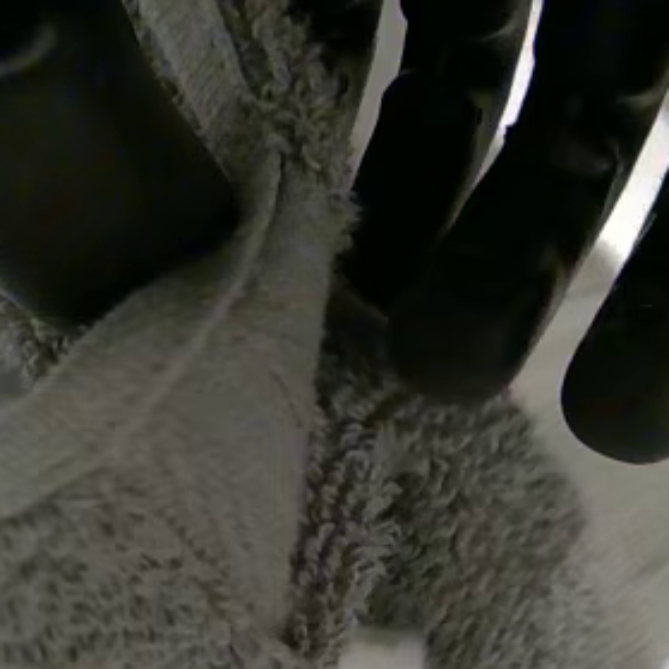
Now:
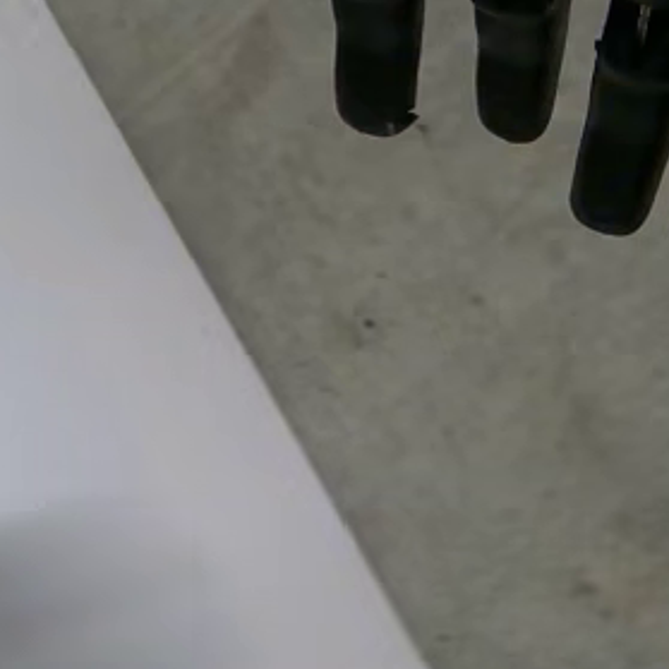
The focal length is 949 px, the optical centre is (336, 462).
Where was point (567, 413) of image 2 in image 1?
out of view
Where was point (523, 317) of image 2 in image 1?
out of view
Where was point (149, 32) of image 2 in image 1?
out of view
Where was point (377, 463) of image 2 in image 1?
out of view
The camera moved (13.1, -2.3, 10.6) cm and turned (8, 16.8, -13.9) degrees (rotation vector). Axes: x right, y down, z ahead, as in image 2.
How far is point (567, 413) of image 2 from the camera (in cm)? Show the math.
Same point in image 1: out of view, so can't triangulate
Depth: about 53.7 cm
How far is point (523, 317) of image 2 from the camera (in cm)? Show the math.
Same point in image 1: out of view, so can't triangulate
Depth: about 54.1 cm
